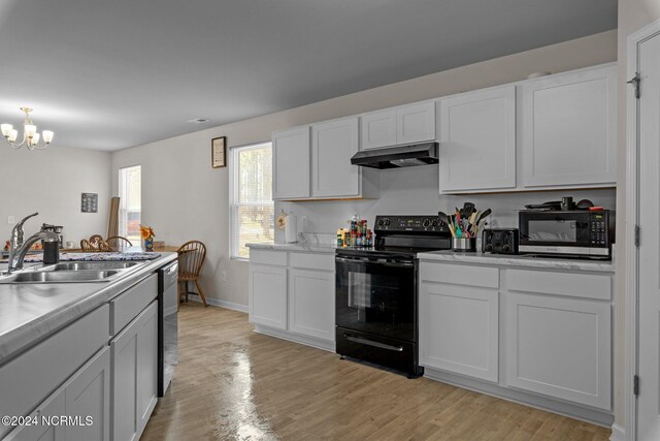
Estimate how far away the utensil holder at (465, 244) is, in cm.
336.7
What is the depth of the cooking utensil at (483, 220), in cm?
341.2
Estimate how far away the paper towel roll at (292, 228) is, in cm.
481.2
